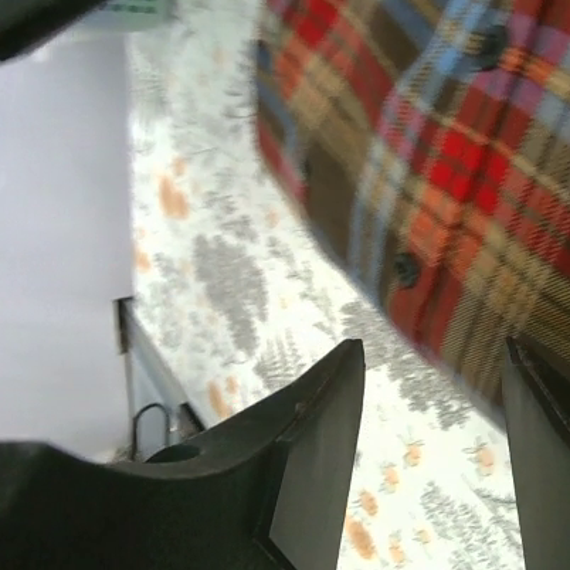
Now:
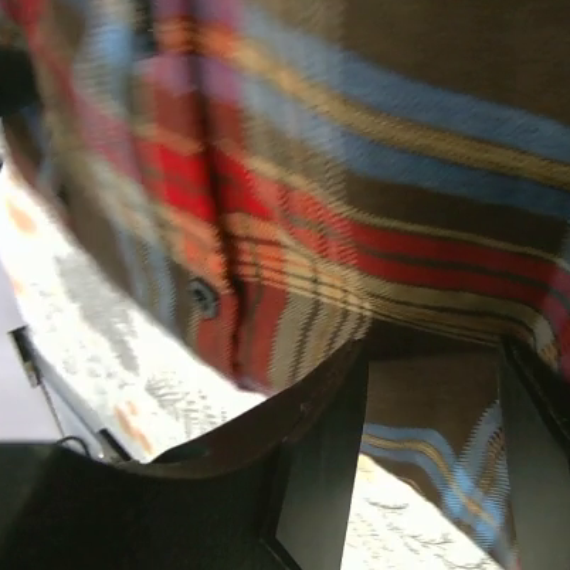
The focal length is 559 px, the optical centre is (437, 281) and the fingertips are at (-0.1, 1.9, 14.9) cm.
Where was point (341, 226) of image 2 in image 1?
[563, 223]
